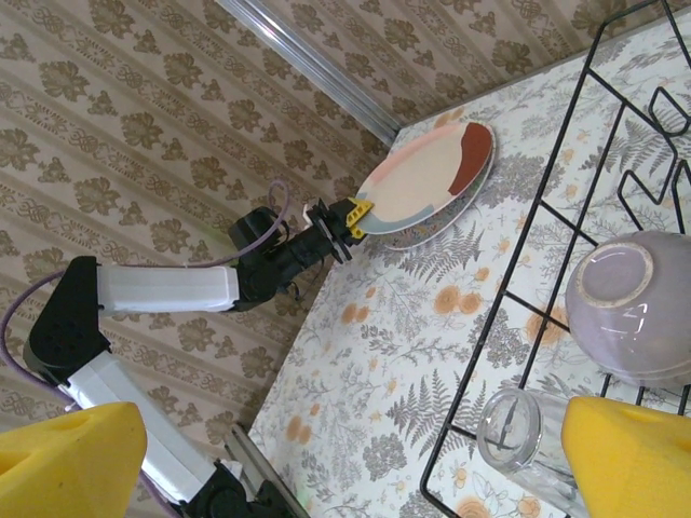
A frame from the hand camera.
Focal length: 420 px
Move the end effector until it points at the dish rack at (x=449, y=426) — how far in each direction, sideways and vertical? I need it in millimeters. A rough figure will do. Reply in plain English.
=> Move 72 millimeters right and 163 millimeters down to align with the dish rack at (x=449, y=426).
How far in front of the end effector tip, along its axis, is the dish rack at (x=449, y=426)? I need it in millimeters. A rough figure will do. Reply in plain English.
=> It's 150 millimeters.
